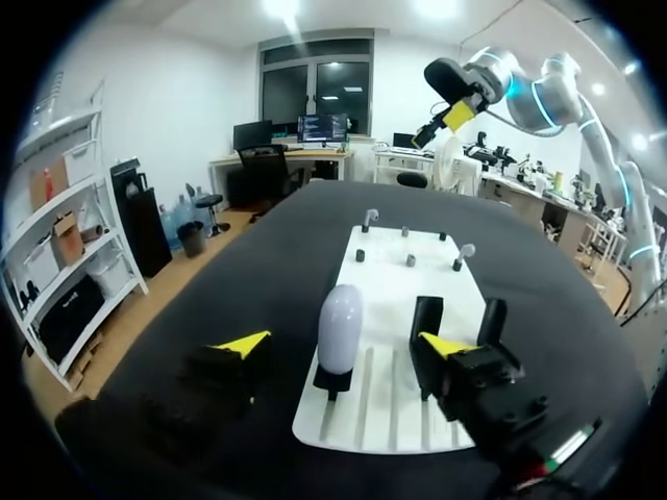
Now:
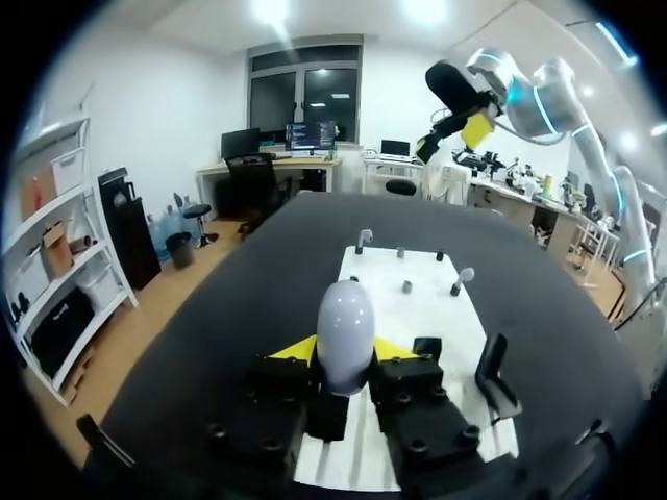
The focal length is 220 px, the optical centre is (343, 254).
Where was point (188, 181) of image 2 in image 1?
[200, 172]
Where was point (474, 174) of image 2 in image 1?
[485, 168]
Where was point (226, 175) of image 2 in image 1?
[238, 166]
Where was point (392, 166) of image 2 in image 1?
[404, 159]
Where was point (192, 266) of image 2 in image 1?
[203, 254]
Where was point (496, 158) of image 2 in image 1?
[507, 153]
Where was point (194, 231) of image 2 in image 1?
[206, 221]
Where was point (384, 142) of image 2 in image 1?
[396, 135]
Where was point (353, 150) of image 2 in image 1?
[366, 143]
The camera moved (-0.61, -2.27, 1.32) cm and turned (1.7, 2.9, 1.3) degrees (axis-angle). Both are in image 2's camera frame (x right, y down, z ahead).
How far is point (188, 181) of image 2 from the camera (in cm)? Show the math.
Same point in image 1: (200, 172)
Lens distortion: too large to triangulate
Depth by eye ≈ 197.0 cm
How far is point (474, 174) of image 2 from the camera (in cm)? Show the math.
Same point in image 1: (485, 168)
Lens distortion: too large to triangulate
Depth by eye ≈ 150.1 cm
